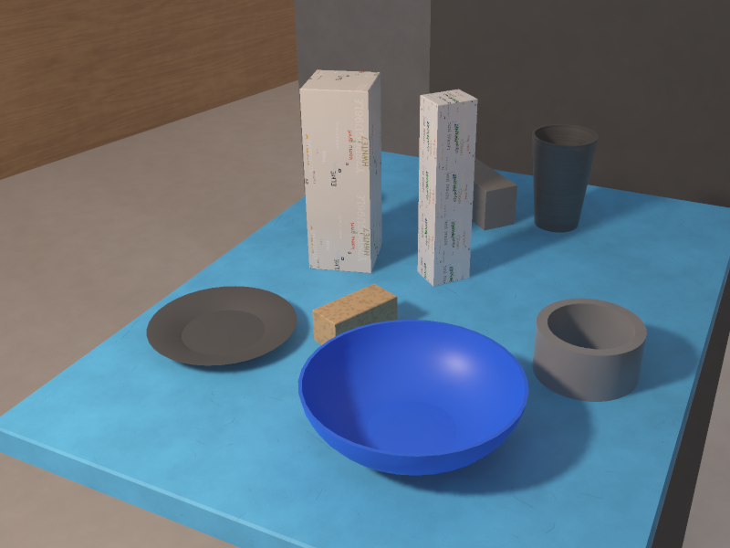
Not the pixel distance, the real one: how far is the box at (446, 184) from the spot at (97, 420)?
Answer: The actual distance between the box at (446, 184) and the spot at (97, 420) is close to 40.3 cm.
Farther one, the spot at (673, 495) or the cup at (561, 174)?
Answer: Seen from the camera, of the spot at (673, 495) and the cup at (561, 174) the further one is the spot at (673, 495).
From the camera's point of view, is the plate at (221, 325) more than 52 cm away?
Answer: yes
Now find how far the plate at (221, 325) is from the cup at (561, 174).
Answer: The cup at (561, 174) and the plate at (221, 325) sit about 42.7 cm from each other.
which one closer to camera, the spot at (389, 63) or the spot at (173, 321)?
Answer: Between the spot at (173, 321) and the spot at (389, 63), the nearer to the camera turns out to be the spot at (173, 321).
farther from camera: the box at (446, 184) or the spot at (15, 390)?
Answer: Ranking the box at (446, 184) and the spot at (15, 390) by depth, the farther comes out as the spot at (15, 390).
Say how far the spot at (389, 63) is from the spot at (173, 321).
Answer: The spot at (389, 63) and the spot at (173, 321) are 144.1 cm apart.
